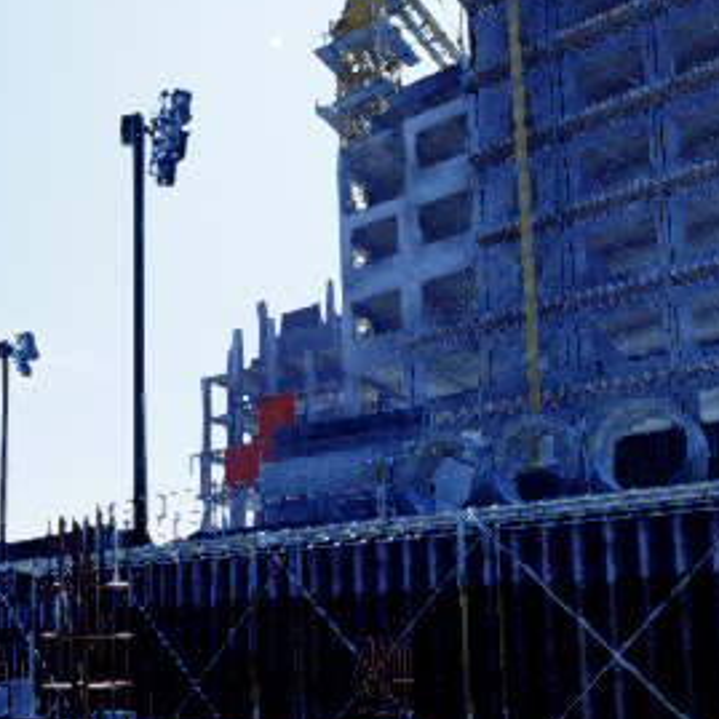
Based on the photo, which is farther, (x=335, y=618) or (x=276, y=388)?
(x=276, y=388)

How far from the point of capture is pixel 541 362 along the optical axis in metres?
46.9

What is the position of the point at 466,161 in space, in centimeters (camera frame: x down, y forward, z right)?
(-910, 4567, 491)

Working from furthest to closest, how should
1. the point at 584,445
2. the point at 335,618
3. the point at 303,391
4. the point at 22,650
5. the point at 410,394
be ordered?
the point at 303,391, the point at 410,394, the point at 22,650, the point at 335,618, the point at 584,445

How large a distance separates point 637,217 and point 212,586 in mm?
29375

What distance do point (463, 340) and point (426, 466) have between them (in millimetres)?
26366

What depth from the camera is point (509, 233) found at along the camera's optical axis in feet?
139

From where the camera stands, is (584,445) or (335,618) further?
(335,618)

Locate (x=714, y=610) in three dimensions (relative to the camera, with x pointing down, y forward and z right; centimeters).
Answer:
(372, 1260, 514)

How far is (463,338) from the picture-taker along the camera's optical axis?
140ft

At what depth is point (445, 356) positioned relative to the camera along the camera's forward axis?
1782 inches

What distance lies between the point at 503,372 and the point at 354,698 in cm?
2794

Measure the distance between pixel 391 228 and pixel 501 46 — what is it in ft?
32.0

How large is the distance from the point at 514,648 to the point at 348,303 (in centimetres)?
3418

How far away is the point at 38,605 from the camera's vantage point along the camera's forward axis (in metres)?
31.3

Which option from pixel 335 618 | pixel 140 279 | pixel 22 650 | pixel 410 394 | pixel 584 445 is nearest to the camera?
pixel 584 445

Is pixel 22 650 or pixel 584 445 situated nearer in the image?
pixel 584 445

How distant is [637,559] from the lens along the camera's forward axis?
43.8 feet

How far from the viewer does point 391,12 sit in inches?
2555

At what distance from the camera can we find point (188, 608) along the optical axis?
690 inches

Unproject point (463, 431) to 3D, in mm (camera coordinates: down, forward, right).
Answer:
(3685, 41670, 4808)

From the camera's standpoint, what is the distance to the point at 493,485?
15409 millimetres

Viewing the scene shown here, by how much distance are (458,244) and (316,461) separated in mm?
25730
